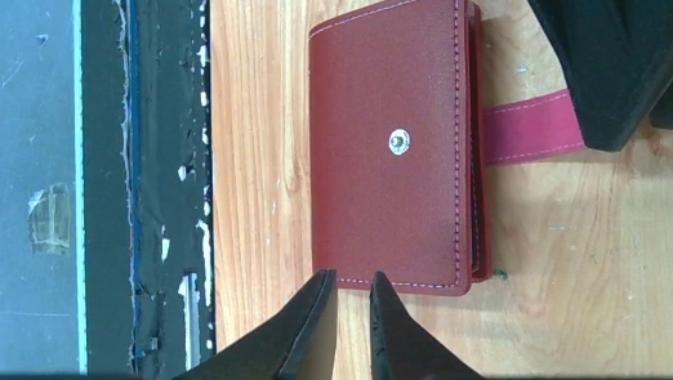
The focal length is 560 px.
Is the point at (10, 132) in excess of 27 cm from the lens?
yep

